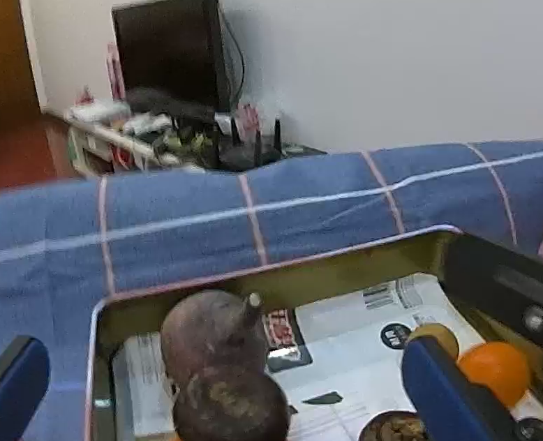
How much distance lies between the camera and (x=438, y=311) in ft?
0.773

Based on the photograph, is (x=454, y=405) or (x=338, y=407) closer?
(x=454, y=405)

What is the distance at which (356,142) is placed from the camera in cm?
128.9

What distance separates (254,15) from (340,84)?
1.414ft

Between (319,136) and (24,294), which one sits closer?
(24,294)

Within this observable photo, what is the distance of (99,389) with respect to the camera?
155mm

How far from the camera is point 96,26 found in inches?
91.99

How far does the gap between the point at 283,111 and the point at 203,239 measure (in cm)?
128.7

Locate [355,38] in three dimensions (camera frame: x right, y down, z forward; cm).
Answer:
(25.2, -52.1, 113.9)

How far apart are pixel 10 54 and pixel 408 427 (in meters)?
4.465

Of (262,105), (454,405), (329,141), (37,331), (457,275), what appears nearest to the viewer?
(454,405)

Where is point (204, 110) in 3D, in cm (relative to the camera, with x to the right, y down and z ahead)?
(-24.5, -40.7, 153.4)

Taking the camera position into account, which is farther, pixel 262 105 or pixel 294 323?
pixel 262 105

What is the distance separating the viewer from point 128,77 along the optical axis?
6.185 feet

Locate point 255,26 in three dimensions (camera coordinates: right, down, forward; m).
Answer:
(-0.043, -0.685, 1.401)

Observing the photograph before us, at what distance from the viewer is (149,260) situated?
9.45 inches

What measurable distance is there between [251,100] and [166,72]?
39.5 cm

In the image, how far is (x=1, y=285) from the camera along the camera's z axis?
22.2 centimetres

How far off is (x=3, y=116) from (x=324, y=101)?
11.908 ft

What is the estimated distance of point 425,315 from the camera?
0.768 feet

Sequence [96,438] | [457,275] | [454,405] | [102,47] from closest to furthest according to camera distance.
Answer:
[454,405] → [457,275] → [96,438] → [102,47]

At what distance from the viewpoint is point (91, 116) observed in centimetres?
187.9

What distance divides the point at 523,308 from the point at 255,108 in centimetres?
154.4
